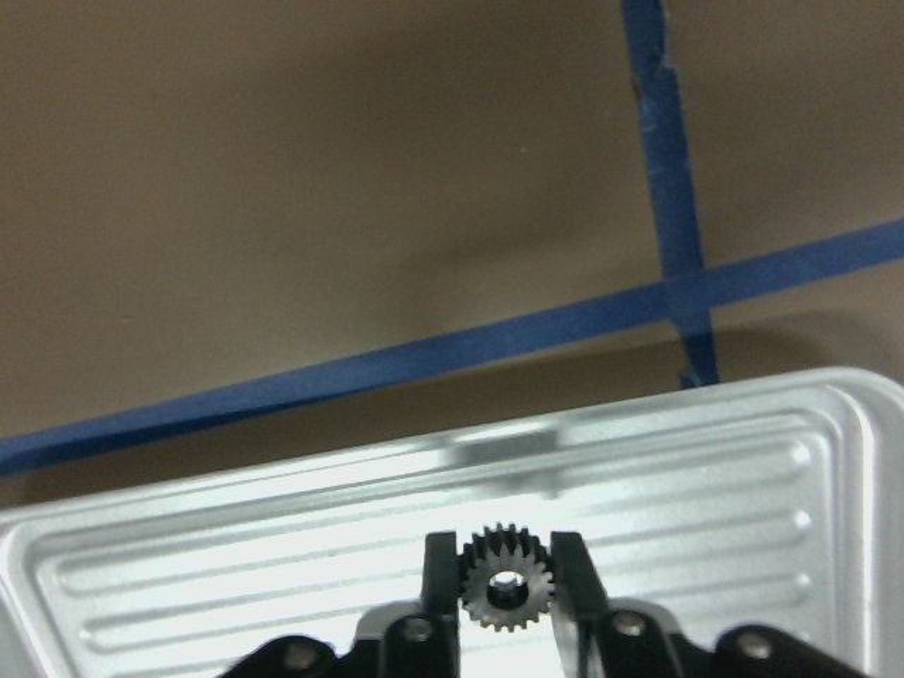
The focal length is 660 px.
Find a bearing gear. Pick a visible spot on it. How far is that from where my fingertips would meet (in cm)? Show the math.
Where the fingertips would meet: at (503, 575), depth ≈ 16.0 cm
Bearing gear: at (506, 579), depth ≈ 14.0 cm
Ahead = object depth − fingertip depth = 14.0 − 16.0 = -2.0 cm
Right of the fingertips ≈ -0.1 cm
Down from the fingertips ≈ -0.6 cm
Distance = √(ahead² + right² + down²) = √((-2.0)² + (-0.1)² + (-0.6)²) = 2.1 cm
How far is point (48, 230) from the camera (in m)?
0.161
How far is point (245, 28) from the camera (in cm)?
14.7
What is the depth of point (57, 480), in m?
0.179
